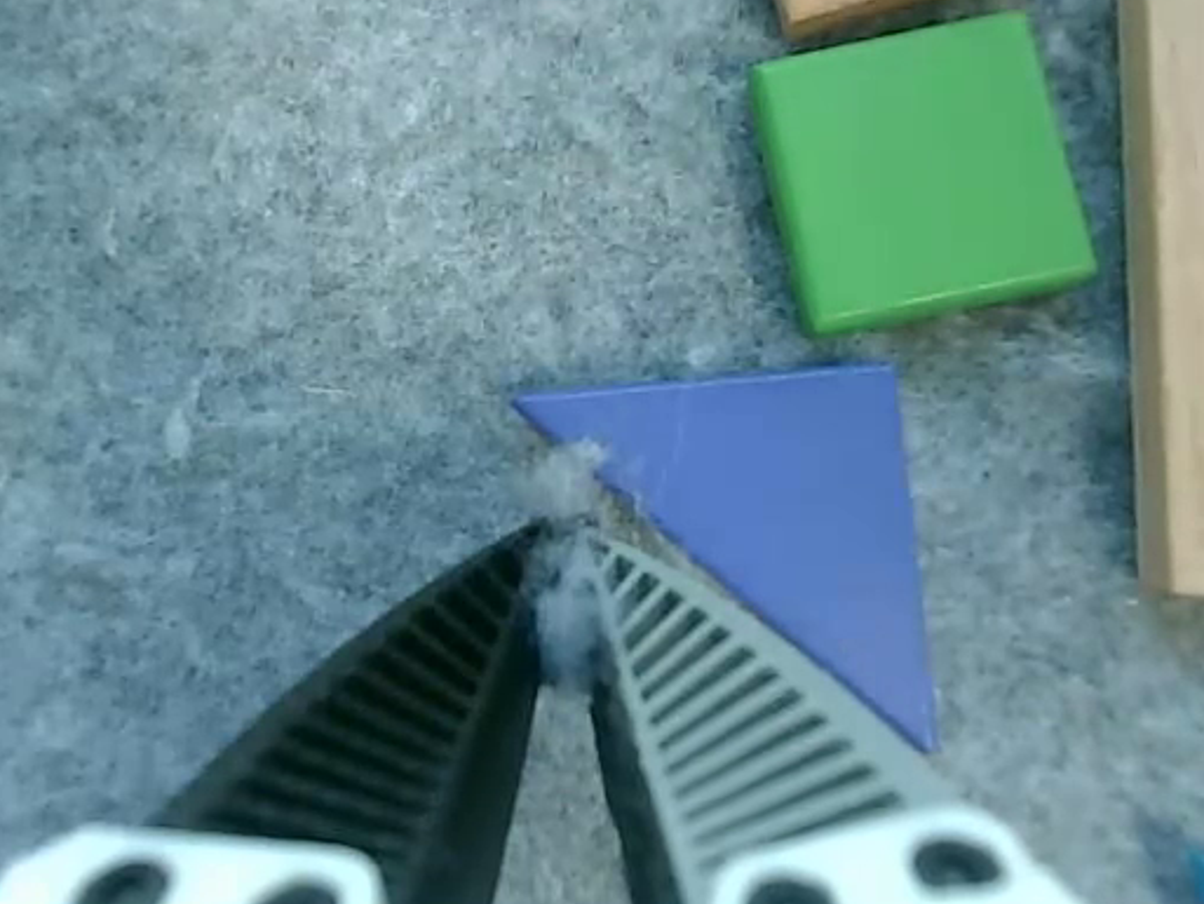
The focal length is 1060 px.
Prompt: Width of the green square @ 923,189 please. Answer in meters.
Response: 0.035

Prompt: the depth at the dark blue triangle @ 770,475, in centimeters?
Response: 12.7

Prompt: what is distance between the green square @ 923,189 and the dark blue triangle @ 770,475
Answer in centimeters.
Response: 4.0

